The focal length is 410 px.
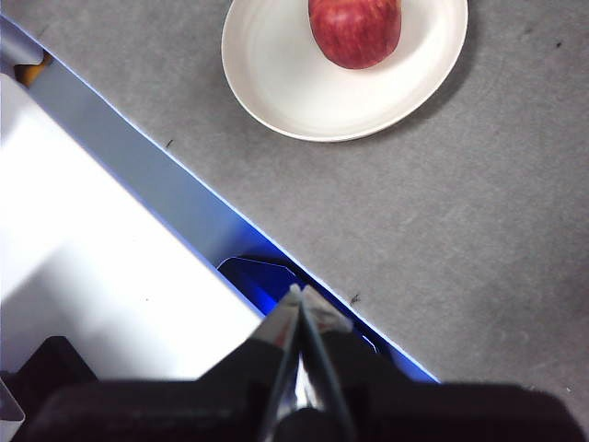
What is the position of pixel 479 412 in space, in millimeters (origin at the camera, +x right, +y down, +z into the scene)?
(23, 25, 54)

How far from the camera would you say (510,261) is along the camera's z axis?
291mm

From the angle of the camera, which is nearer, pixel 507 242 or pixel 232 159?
pixel 507 242

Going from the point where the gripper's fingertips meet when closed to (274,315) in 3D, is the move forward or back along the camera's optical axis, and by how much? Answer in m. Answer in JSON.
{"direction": "back", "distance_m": 0.025}

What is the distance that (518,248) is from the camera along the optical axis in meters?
0.292

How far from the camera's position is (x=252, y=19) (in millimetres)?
385

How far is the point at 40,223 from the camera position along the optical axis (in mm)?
398

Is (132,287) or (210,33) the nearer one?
(132,287)

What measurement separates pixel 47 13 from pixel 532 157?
510 mm

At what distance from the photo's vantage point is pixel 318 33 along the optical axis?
1.024 feet

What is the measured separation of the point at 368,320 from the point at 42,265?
30.2cm

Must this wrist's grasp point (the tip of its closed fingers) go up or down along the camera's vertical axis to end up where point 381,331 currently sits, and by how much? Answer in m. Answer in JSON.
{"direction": "down", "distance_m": 0.056}

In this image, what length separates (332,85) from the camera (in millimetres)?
354

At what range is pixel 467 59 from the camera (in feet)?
1.091

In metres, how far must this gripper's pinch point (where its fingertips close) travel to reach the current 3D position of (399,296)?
0.187

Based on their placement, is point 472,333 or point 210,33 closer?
point 472,333

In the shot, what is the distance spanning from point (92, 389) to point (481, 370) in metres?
0.281

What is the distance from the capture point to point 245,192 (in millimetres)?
352

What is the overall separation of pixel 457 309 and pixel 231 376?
0.813 feet

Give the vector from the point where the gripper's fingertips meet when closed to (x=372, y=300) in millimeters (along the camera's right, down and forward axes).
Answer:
(52, 34, 174)

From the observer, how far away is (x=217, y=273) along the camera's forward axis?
0.354 m

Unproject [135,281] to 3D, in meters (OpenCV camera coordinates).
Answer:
(-0.143, 0.053, 0.359)

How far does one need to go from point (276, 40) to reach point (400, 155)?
6.31 inches

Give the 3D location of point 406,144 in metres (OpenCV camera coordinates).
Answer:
(0.083, -0.060, 0.329)

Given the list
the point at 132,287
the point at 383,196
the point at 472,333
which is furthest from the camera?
the point at 132,287

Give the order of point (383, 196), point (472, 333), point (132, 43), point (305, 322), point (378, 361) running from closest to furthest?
point (378, 361) < point (305, 322) < point (472, 333) < point (383, 196) < point (132, 43)

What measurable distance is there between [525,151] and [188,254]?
277 millimetres
